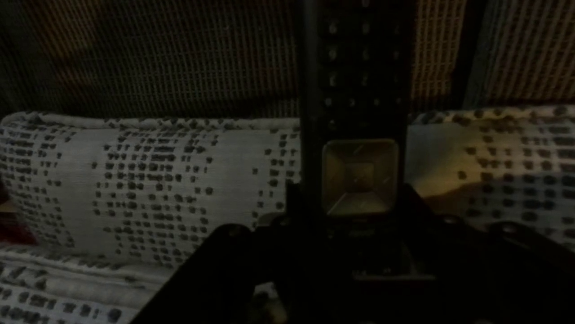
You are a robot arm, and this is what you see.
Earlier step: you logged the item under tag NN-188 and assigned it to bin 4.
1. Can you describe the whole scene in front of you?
The view is dim, with a black object with rows of small buttons and a shiny squarish panel in the middle. Behind it is pale padded fabric covered in dark speckles, with a coarser woven material further back. Dark gripper parts show along the bottom.
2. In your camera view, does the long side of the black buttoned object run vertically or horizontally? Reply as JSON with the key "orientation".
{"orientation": "vertical"}
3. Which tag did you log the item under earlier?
I logged the item under tag NN-188.
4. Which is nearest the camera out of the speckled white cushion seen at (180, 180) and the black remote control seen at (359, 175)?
the black remote control
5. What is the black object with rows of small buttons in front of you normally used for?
Controlling electronics from a distance
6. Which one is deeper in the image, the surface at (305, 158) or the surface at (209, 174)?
the surface at (209, 174)
